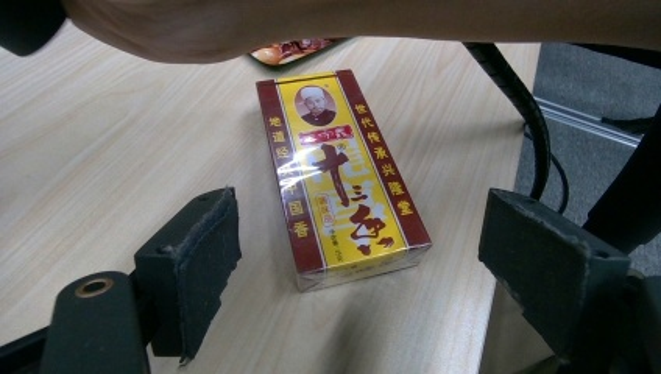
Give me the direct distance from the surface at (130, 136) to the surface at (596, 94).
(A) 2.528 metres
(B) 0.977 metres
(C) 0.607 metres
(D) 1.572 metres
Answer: D
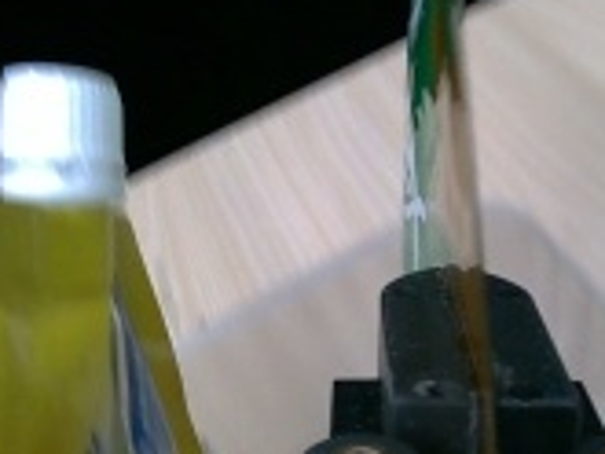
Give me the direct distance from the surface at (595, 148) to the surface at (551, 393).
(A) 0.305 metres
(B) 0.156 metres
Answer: A
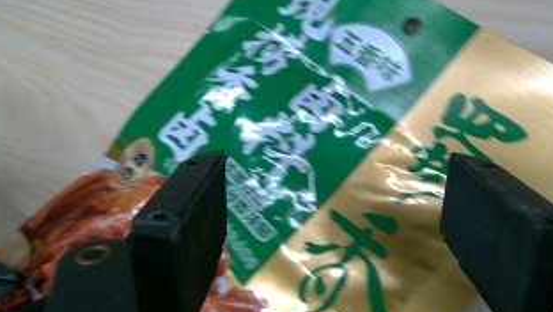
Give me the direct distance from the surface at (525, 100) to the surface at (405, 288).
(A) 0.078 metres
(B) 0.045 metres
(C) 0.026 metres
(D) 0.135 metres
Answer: A
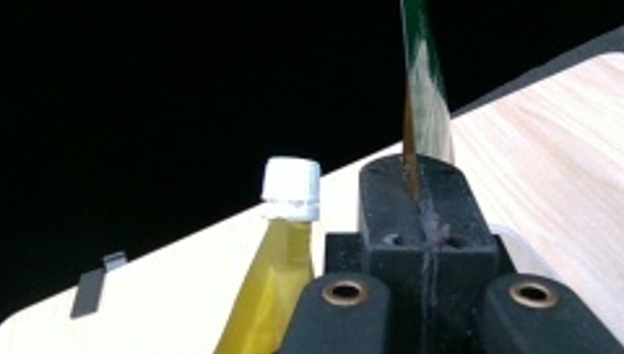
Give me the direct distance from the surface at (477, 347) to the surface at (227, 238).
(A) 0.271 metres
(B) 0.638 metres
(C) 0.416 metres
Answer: C
